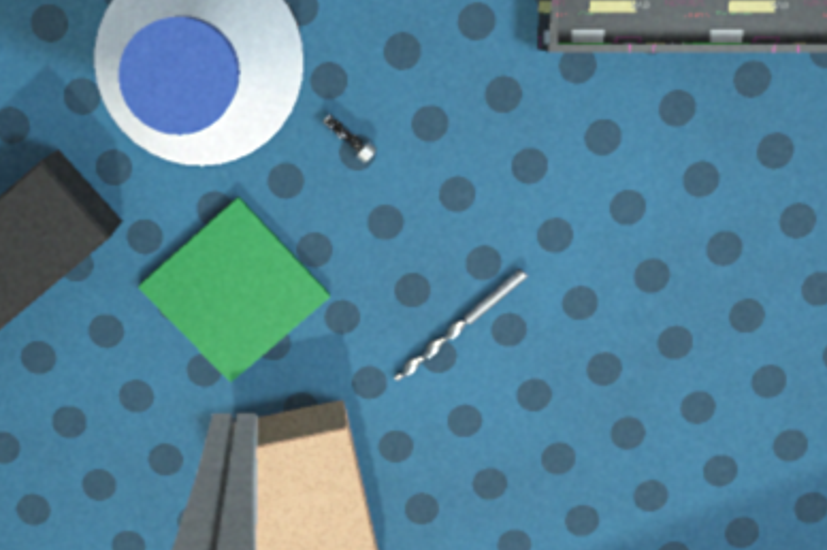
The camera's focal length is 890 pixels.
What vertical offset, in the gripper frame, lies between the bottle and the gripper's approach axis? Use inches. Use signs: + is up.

+1.7

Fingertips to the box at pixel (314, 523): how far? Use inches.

11.7

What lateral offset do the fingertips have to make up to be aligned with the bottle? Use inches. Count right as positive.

-0.7

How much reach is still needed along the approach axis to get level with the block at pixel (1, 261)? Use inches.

9.5

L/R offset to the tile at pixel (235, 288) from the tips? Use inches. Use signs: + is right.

-0.8

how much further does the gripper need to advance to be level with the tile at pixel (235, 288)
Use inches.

10.5

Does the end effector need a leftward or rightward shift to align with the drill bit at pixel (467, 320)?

right

